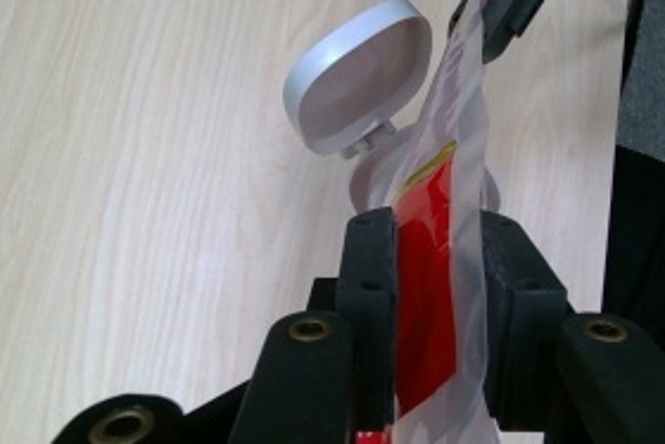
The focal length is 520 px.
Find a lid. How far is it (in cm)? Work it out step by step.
Position in the image: (357, 79)
Edge pixels: (293, 122), (428, 29)
Size in the image = √((428 - 293)² + (122 - 29)²) = 164 px
True size ≈ 7.3 cm
Distance = focal length · true size / size in the image = 520 · 7.3 / 164 = 23.1 cm
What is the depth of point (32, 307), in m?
0.36
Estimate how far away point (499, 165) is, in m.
0.38
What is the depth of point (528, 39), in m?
0.40
